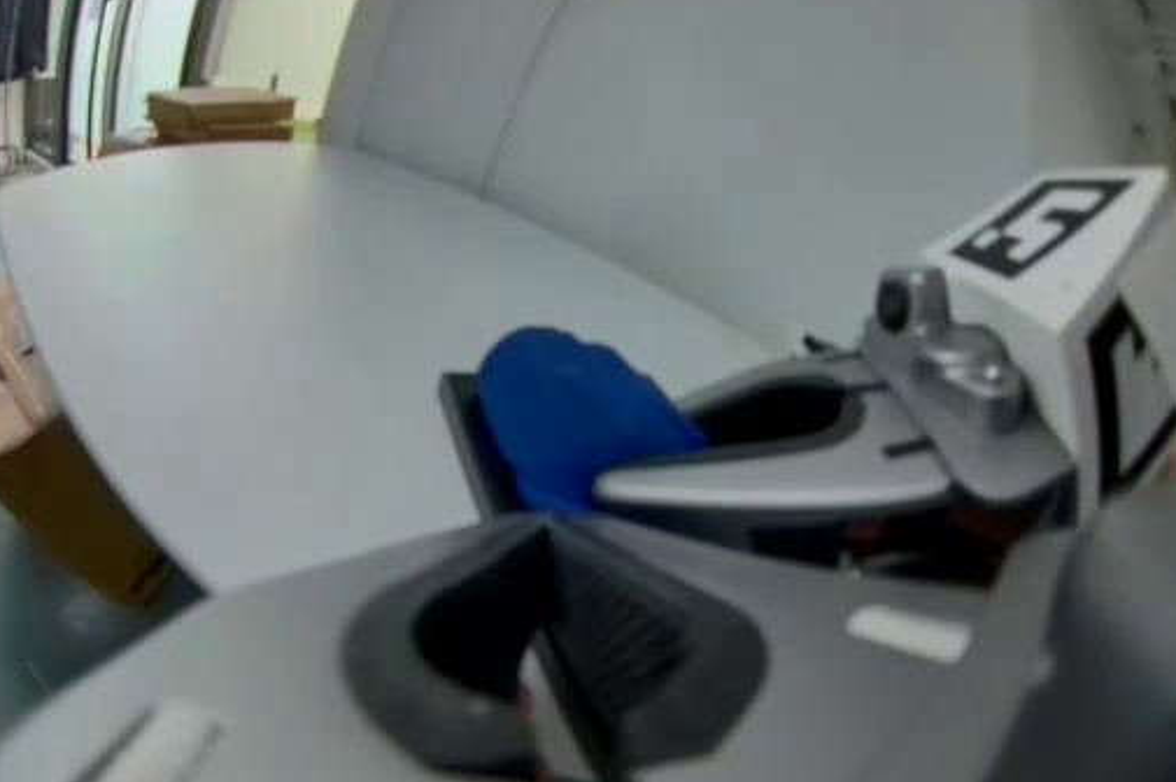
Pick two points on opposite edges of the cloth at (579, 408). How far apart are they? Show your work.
Physical size ≈ 5.8 cm
Endpoints: (500, 458), (638, 371)
Size in pixels = √((638 − 500)² + (458 − 371)²) = 163 px
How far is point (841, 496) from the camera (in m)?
0.06
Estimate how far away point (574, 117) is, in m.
0.55
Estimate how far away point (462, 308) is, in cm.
24.9
